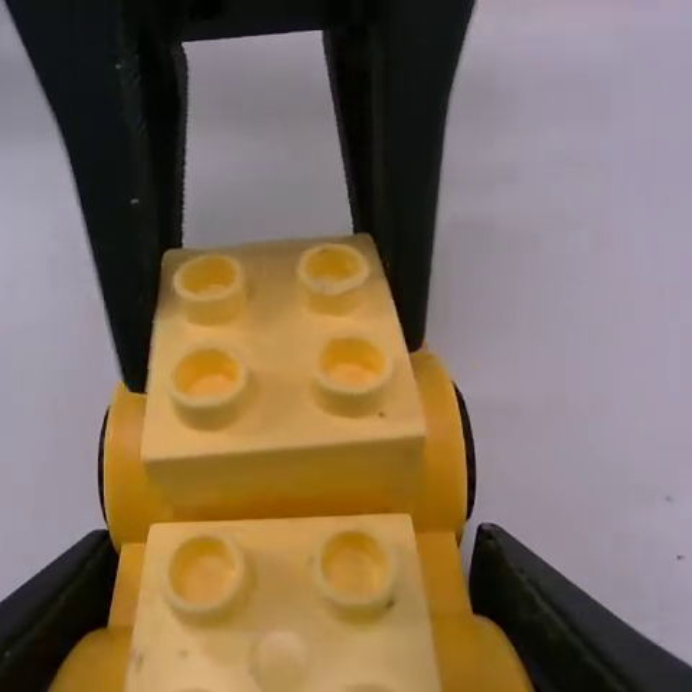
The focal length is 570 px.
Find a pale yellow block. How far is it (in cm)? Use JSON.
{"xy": [241, 613], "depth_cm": 6.0}
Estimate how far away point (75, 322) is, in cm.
15.3
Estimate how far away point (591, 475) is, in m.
0.113
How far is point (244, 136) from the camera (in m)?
0.217
